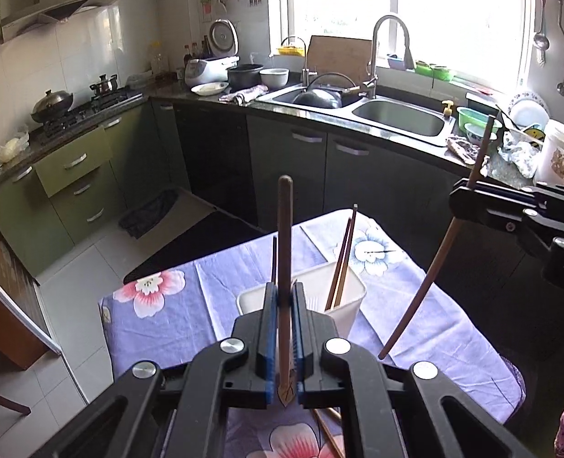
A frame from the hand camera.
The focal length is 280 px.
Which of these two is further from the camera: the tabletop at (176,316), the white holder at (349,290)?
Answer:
the tabletop
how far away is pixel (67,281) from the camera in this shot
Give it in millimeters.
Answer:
1414 millimeters
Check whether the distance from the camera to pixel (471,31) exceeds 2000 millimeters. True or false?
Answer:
false
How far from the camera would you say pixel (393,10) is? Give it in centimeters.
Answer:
101.1 centimeters
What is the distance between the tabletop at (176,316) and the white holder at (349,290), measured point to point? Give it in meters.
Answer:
0.320 meters
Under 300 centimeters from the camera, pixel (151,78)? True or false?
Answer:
true
